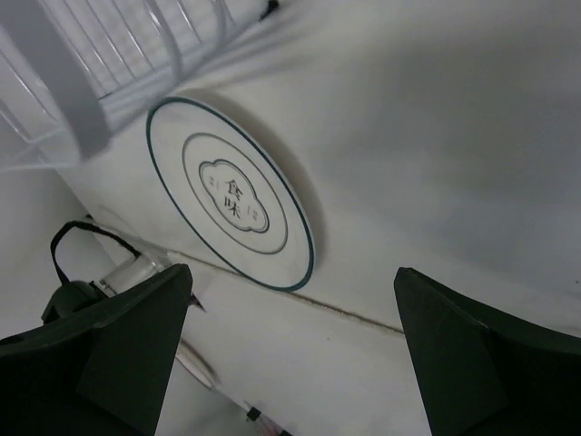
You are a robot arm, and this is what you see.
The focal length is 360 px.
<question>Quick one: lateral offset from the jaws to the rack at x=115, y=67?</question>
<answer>left 0.147 m</answer>
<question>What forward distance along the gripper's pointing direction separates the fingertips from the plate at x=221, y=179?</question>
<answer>0.140 m</answer>
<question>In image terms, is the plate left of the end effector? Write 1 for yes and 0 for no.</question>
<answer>1</answer>
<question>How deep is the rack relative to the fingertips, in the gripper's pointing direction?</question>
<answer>0.212 m</answer>
